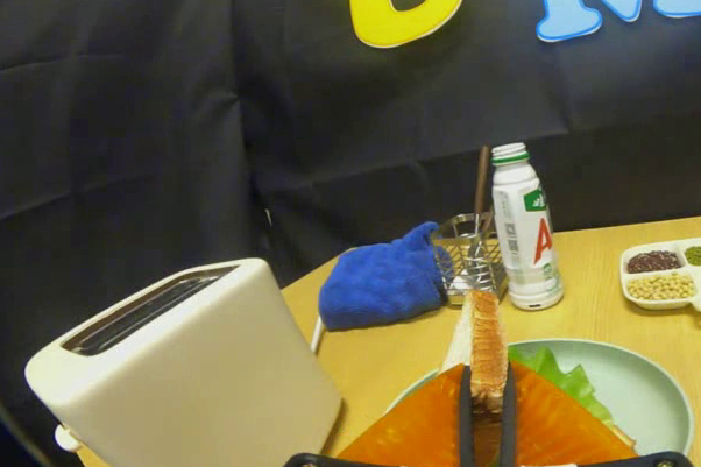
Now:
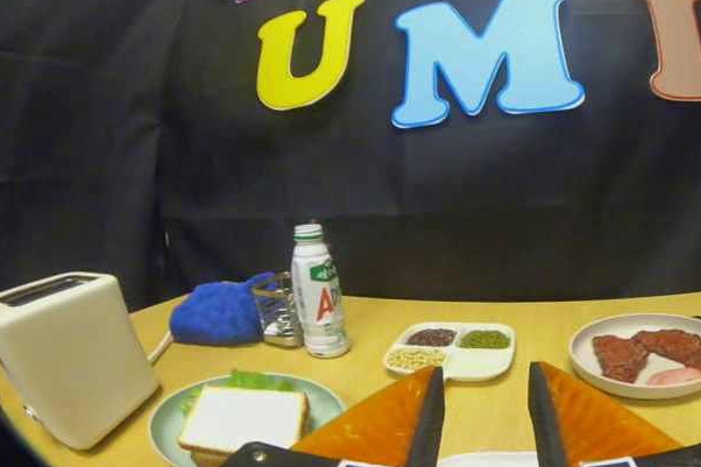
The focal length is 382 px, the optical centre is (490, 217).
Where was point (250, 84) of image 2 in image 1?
[346, 29]
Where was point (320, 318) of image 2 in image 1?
[539, 258]
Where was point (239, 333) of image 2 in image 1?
[419, 301]
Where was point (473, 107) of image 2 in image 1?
[629, 14]
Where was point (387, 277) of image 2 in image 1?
[561, 207]
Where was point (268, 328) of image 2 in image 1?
[452, 287]
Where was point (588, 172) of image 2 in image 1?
out of view
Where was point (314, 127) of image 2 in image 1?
[437, 60]
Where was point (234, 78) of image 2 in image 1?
[321, 30]
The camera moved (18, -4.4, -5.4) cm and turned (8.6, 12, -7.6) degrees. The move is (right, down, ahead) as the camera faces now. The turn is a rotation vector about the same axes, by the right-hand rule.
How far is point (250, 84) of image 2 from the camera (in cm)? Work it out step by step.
Match in image 1: (346, 29)
Lens distortion: too large to triangulate
Depth by eye ≈ 75.5 cm
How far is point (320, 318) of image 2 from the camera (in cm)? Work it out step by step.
Match in image 1: (539, 258)
Lens distortion: too large to triangulate
Depth by eye ≈ 45.6 cm
